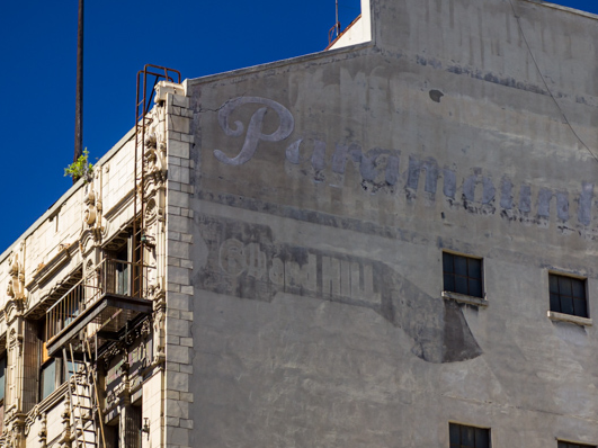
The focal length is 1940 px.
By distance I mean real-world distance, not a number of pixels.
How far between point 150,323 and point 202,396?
2.39 metres

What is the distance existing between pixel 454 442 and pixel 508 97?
10484 mm

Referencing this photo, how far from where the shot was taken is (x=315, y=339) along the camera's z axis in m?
49.5

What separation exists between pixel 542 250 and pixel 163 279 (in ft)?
37.7

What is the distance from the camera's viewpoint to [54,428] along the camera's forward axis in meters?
53.1

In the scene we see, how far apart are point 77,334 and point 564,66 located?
16524 millimetres

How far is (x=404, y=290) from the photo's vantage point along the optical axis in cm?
5122

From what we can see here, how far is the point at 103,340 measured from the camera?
50.5 m

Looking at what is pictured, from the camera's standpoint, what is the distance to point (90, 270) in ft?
172

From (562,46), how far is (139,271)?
49.1 feet

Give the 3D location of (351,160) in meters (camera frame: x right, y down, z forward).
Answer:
(1.42, -1.71, 52.05)

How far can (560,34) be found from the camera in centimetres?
5673

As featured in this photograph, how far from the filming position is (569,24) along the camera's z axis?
5713 cm

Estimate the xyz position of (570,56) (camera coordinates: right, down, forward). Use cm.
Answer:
(796, -491, 5662)

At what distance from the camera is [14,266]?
57362mm

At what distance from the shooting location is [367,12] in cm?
5360

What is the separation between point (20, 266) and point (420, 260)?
1263cm

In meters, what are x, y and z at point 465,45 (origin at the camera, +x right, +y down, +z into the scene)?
(4.74, -5.08, 55.09)
